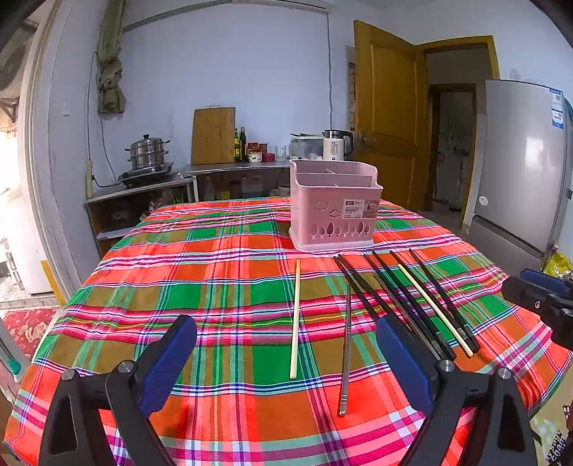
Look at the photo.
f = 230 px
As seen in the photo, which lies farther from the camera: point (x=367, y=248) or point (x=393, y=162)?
point (x=393, y=162)
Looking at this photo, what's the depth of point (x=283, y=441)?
11.4 centimeters
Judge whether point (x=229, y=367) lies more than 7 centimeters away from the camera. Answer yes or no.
yes
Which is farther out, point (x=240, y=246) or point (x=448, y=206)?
point (x=448, y=206)
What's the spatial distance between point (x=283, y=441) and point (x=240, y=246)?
30.6 centimeters
